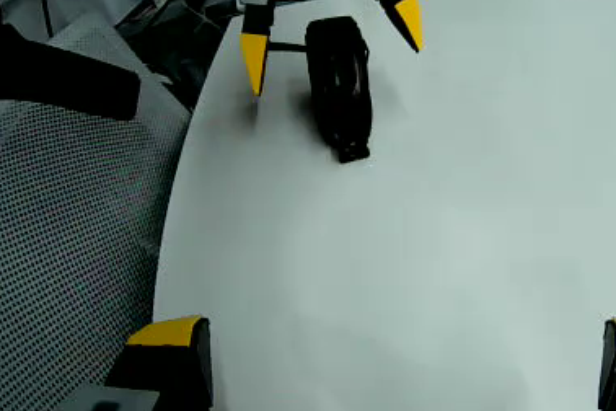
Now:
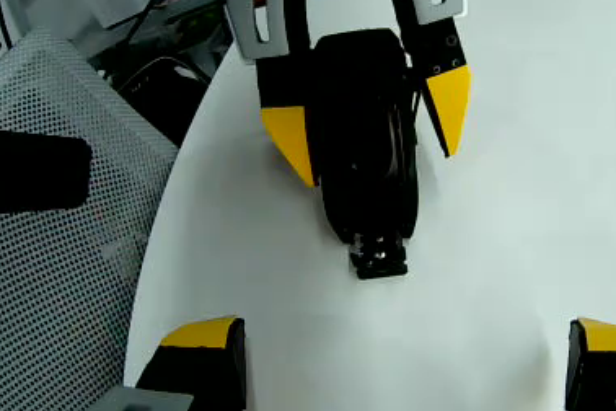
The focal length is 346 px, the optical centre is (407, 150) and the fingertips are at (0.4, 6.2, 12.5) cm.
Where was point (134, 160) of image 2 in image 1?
[156, 114]
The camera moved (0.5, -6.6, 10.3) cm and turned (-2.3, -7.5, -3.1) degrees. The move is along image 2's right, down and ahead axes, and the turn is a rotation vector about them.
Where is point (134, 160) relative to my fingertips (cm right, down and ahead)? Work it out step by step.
In image 1: (156, 114)
Lens distortion: too large to triangulate
Depth by eye ≈ 20.9 cm
Right of the camera ≈ -21.4 cm
Down from the camera ≈ 0.8 cm
From the fingertips = (right, down, depth) − fingertips = (-21.4, 0.8, 20.9) − (0.4, 6.2, 12.5) = (-21.8, -5.4, 8.4) cm
Between the fingers? no
